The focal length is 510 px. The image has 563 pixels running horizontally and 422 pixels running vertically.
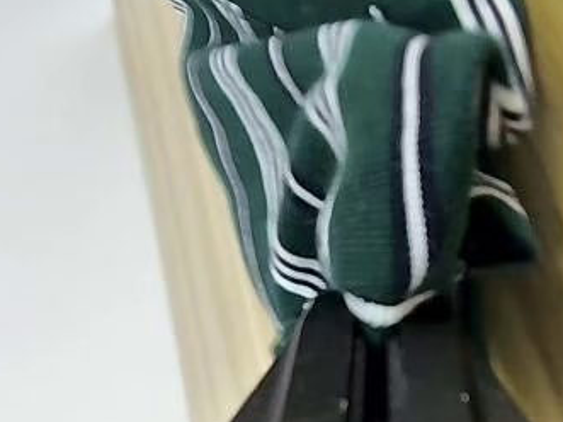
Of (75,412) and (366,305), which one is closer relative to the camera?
(366,305)

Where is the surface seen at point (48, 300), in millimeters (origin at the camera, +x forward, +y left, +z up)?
(657, 268, -106)

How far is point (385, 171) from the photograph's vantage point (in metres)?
0.072

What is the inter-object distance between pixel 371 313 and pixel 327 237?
0.044ft

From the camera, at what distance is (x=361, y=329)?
0.071 metres

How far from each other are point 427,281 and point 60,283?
0.664m

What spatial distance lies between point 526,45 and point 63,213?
0.677 meters

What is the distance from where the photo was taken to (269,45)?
0.118 metres

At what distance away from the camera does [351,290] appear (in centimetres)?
7.3

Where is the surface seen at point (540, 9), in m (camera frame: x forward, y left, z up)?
(0.104, -0.055, 0.043)

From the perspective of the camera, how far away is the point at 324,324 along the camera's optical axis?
72 millimetres

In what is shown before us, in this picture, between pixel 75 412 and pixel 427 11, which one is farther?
pixel 75 412

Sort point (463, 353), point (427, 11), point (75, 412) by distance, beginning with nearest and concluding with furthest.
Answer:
point (463, 353) → point (427, 11) → point (75, 412)

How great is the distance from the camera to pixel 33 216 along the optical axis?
2.255 feet

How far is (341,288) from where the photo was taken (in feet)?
0.247

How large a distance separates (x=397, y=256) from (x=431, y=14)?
0.063 m

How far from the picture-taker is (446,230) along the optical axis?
0.232 feet

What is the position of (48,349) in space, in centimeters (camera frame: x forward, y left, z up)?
(63.7, 26.1, -16.0)

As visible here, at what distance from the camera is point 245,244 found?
5.55 inches

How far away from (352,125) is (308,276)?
3.6 cm

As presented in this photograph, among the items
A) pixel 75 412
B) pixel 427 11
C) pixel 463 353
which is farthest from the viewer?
pixel 75 412

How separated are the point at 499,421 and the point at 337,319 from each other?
2.5 centimetres
